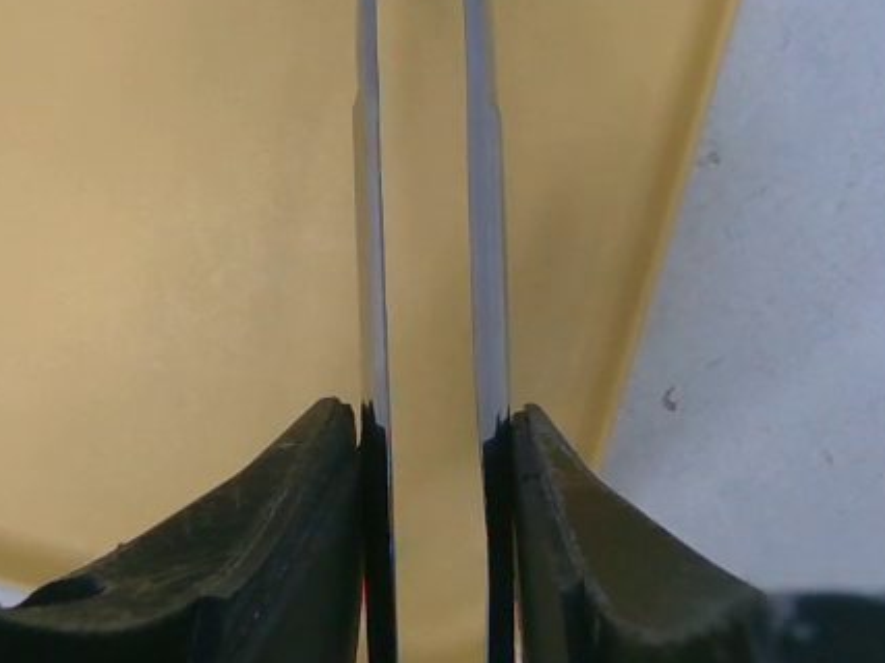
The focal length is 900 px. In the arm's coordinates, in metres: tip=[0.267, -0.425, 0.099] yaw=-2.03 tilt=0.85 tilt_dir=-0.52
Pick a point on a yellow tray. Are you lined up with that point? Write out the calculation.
Yellow tray: pixel (13, 320)
Going straight down, the gripper lands at: (424, 371)
Offset right in the picture ~ -0.102 m
Offset up in the picture ~ 0.012 m
Picture right, in the arm's axes = (cos(yaw), sin(yaw)) = (cos(-2.03), sin(-2.03)) = (-0.443, -0.896)
Picture up, in the arm's axes = (-sin(yaw), cos(yaw)) = (0.896, -0.443)
Move = offset right * picture right + offset up * picture up = -0.102 * (-0.443, -0.896) + 0.012 * (0.896, -0.443) = (0.056, 0.086) m
Goal = tip + move = (0.267, -0.425) + (0.056, 0.086) = (0.323, -0.339) m
Length of the move = sqrt(0.056**2 + 0.086**2) = 0.103 m
Lined up (within 0.02 m)? 0.103 >= 0.02, so no
